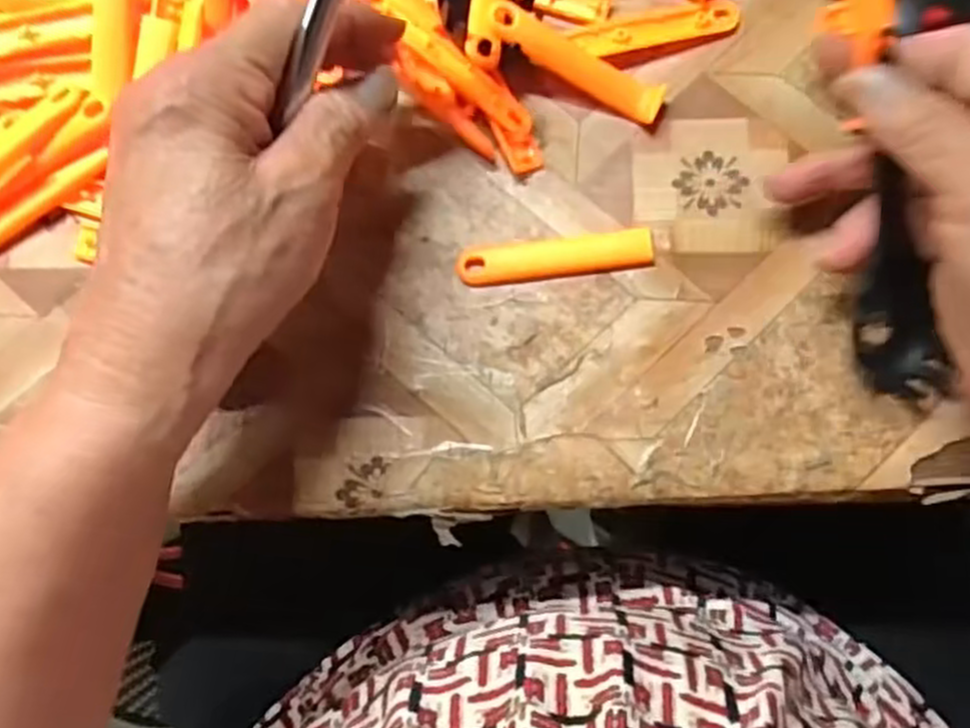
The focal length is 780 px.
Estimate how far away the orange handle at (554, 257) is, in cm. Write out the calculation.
Opposite edges: (455, 270), (655, 246)
Real size: about 7.9 cm
Apparent size = sqrt((655 - 455)^2 + (270 - 246)^2) = 201 px
Distance from the camera = focal length * real size / apparent size = 780 * 7.9 / 201 = 30.7 cm
